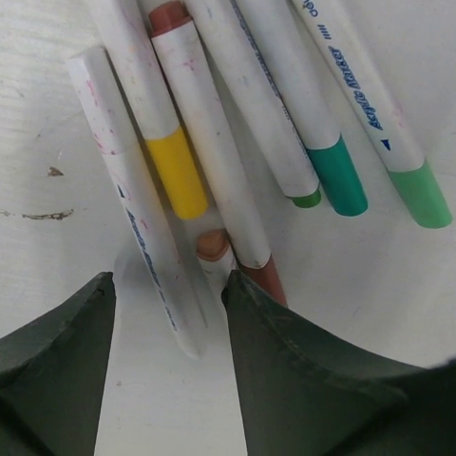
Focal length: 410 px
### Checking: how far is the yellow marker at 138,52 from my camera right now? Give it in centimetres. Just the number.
11.9

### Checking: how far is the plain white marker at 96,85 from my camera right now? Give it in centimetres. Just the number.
12.1

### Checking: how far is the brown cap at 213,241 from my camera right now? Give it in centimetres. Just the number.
15.2

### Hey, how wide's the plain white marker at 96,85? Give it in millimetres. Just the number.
12

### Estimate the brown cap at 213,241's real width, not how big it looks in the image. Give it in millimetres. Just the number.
12

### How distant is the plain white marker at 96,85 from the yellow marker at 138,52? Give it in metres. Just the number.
0.016

